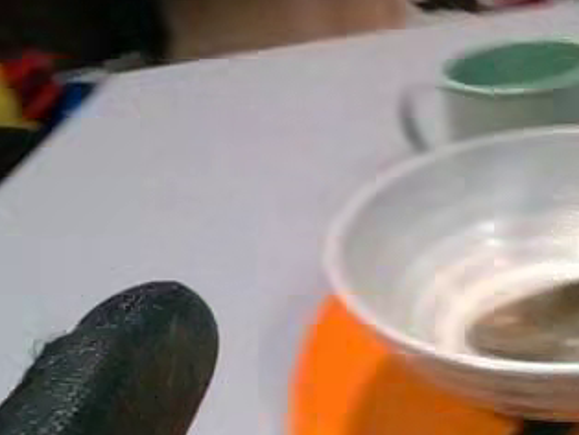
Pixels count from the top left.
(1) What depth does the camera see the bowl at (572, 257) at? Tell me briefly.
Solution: 301mm, roughly.
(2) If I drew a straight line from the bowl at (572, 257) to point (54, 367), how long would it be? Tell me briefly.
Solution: ~264mm
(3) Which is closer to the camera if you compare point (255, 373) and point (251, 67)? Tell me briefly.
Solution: Should be point (255, 373).
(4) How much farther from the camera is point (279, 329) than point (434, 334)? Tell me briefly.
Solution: Estimated 72mm.
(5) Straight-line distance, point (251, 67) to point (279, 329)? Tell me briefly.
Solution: ~464mm
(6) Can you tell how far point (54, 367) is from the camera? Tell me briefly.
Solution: Estimated at 77mm.
